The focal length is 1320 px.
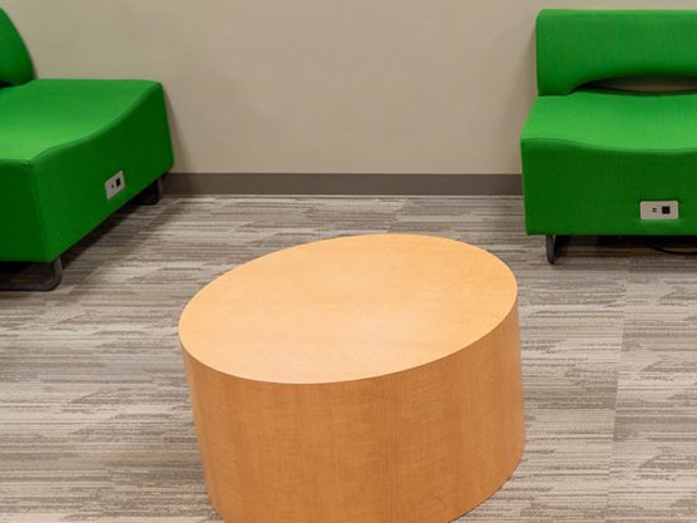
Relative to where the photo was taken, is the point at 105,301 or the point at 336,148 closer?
the point at 105,301

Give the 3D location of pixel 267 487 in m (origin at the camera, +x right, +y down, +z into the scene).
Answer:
(-0.16, 0.46, 2.73)

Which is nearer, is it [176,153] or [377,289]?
[377,289]

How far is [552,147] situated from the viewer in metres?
4.09

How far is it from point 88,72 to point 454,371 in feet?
9.93

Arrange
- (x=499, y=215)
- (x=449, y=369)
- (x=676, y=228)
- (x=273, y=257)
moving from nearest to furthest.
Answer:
(x=449, y=369), (x=273, y=257), (x=676, y=228), (x=499, y=215)

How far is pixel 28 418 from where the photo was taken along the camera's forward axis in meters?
3.48

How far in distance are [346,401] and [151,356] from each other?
135 centimetres

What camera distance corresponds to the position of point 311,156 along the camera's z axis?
5.21 meters

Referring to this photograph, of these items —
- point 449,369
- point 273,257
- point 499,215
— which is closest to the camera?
point 449,369

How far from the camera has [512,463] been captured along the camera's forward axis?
2.97 meters

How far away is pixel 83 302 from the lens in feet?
13.9

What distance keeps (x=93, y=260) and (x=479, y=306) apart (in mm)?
2127

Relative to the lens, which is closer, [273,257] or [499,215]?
[273,257]

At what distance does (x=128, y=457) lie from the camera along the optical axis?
3.23 m

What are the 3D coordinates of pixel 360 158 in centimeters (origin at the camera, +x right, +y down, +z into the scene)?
(5, -40, 518)

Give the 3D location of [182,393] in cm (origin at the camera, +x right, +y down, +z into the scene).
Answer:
(-43, 35, 355)

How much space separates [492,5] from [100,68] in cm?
154

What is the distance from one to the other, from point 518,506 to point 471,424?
0.24m

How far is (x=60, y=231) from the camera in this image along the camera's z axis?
14.0ft

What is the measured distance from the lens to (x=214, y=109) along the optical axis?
5.21m

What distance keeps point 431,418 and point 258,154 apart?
2750mm

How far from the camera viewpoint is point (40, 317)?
4.15 meters
